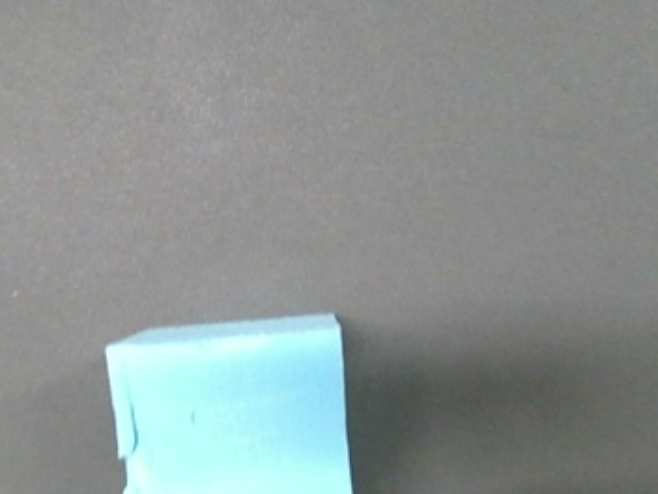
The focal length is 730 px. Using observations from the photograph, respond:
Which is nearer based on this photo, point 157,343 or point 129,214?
point 157,343

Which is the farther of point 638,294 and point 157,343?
point 638,294

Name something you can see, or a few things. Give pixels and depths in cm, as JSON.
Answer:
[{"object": "blue block", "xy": [236, 457], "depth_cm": 16.1}]

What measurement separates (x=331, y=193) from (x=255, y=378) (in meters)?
0.082

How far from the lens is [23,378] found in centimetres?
22.0

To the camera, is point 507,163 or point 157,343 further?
point 507,163

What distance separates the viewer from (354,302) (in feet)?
0.742

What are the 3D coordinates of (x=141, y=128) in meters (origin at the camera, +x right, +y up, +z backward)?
(-0.058, 0.037, -0.225)

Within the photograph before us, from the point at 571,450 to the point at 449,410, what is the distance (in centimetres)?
4.0

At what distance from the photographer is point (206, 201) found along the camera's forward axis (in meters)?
0.225

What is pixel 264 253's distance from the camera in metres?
0.225

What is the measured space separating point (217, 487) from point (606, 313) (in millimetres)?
134

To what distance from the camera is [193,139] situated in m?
0.226

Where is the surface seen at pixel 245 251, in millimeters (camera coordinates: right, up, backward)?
(-26, -2, -225)

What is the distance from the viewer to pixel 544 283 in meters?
0.229

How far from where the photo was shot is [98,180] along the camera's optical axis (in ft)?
0.735

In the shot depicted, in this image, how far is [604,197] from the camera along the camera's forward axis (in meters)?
0.231

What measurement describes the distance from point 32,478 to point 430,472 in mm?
128
